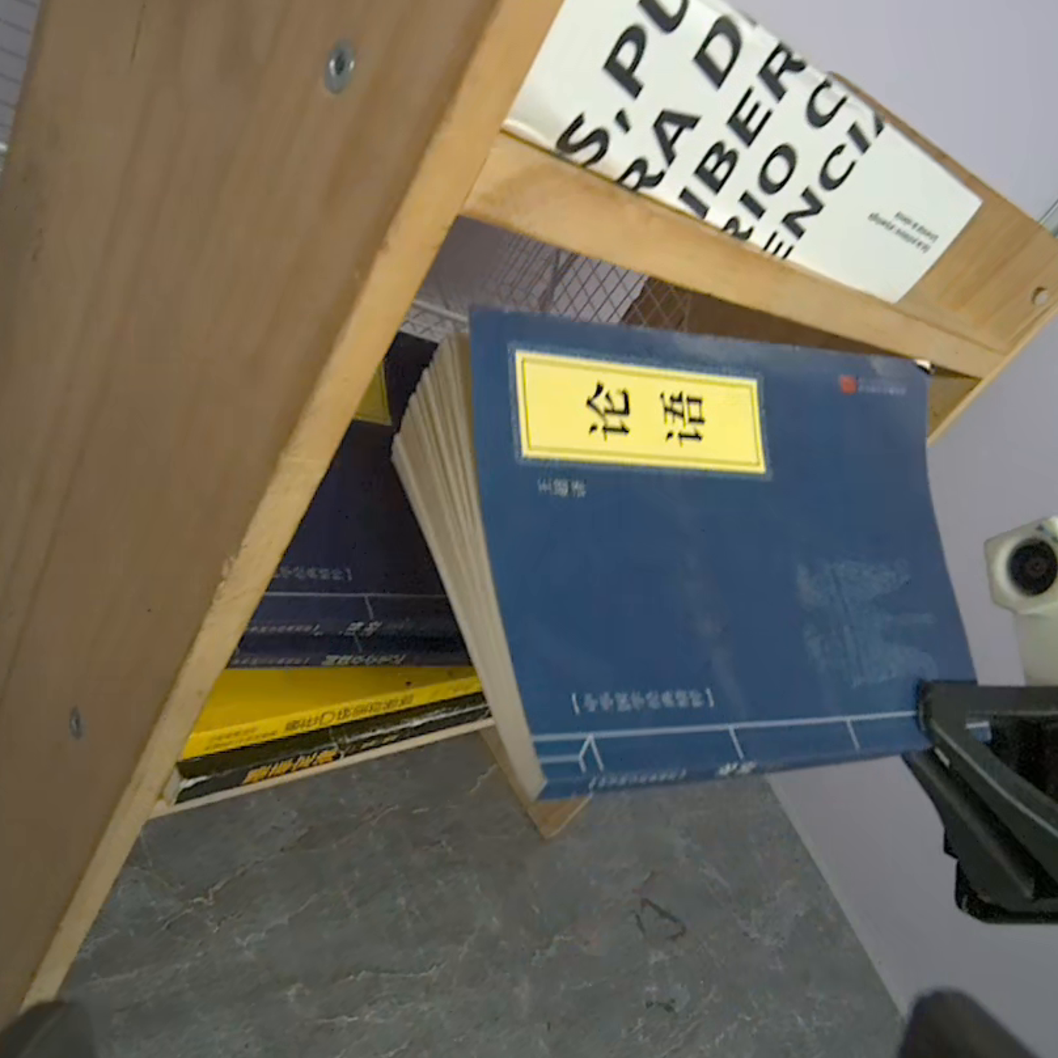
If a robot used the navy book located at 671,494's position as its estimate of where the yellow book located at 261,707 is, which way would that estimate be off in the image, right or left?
right
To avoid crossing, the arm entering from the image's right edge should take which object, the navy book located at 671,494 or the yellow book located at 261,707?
the navy book
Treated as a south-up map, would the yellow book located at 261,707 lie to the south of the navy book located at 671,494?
no
